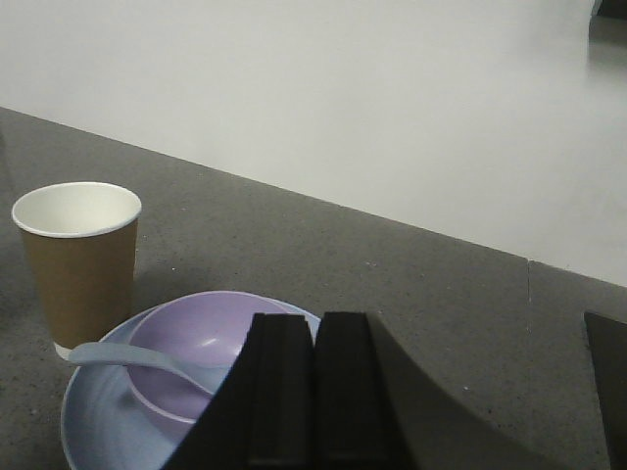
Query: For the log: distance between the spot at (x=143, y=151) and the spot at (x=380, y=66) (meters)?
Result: roughly 0.438 m
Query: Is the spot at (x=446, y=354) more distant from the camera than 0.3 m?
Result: yes
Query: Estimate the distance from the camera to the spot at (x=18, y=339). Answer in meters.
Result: roughly 0.413 m
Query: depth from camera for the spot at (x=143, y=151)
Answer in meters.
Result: roughly 0.843 m
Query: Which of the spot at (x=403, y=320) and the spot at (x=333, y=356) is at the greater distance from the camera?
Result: the spot at (x=403, y=320)
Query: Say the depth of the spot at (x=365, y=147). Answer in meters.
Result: roughly 0.698 m
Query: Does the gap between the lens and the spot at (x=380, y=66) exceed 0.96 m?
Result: no
